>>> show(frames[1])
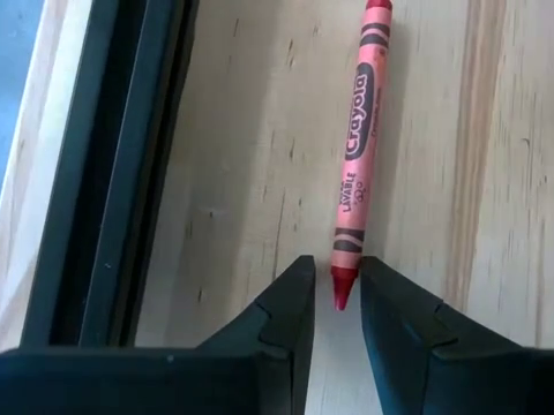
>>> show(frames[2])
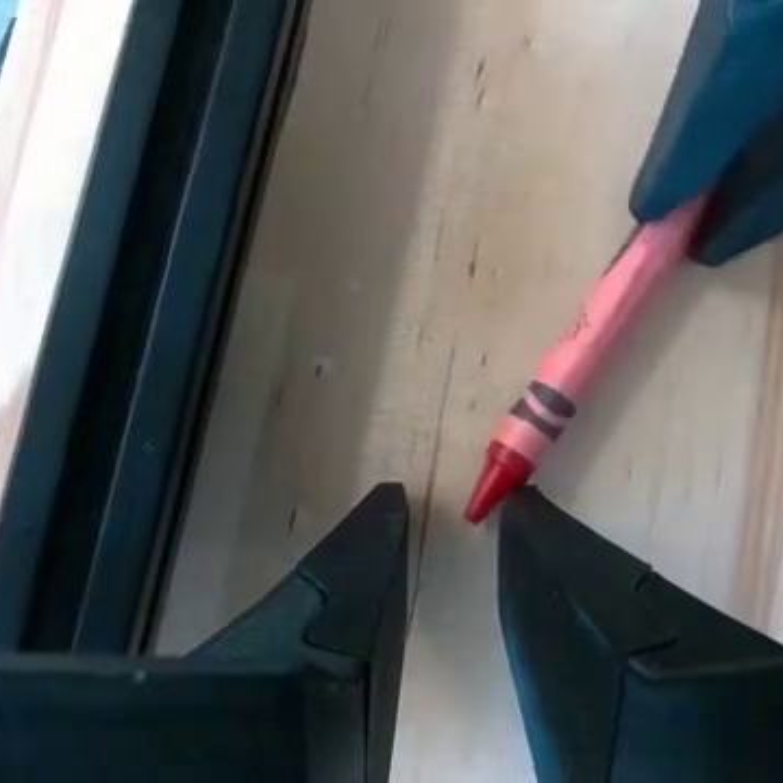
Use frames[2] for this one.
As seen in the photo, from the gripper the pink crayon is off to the right.
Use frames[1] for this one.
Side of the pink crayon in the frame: right.
